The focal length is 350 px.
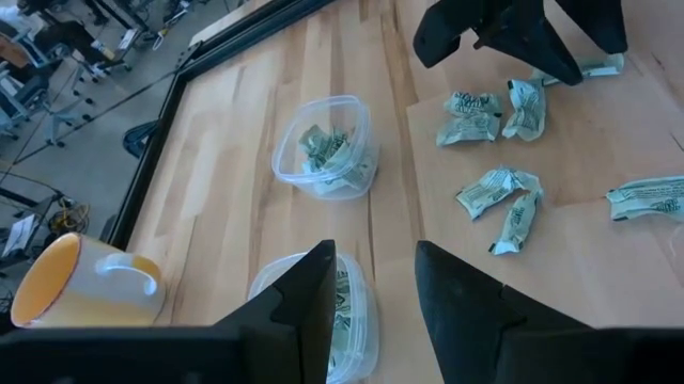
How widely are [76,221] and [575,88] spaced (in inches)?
134.44

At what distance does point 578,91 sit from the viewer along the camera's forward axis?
9.94 inches

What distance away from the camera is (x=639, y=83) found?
0.234m

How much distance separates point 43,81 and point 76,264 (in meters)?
4.900

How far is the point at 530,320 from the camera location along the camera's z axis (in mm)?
60

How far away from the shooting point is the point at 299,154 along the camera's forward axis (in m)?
0.343

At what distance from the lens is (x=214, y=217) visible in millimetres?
403

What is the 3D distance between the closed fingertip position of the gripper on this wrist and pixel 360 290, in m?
0.110

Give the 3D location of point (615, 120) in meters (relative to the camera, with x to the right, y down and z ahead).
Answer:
(0.181, -0.051, 0.230)

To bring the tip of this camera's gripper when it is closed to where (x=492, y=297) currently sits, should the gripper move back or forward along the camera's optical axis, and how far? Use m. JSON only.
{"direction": "back", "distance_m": 0.040}

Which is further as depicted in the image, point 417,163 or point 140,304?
point 140,304

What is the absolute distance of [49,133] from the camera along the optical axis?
12.425ft

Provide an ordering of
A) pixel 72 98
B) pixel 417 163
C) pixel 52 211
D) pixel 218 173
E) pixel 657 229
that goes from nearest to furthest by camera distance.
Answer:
pixel 657 229, pixel 417 163, pixel 218 173, pixel 52 211, pixel 72 98

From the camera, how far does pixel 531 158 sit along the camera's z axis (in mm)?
245

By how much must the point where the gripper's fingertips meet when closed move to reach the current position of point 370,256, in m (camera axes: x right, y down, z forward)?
(0.009, 0.027, 0.159)

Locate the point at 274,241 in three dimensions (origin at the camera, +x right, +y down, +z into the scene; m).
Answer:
(-0.069, 0.044, 0.336)

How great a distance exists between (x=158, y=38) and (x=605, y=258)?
15.218 ft

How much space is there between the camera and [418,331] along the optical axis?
0.226 m

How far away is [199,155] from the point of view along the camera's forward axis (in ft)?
1.610

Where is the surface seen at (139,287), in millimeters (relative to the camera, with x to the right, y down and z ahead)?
(-201, 89, 336)

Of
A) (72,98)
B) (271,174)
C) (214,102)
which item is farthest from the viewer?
(72,98)

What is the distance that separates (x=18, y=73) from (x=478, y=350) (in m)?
5.124

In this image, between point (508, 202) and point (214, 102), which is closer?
point (508, 202)

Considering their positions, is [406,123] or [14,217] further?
[14,217]

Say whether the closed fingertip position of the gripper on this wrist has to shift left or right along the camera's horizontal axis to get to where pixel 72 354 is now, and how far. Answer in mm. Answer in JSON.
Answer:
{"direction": "left", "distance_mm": 39}

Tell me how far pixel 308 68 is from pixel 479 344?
448mm

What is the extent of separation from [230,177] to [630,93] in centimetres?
39.0
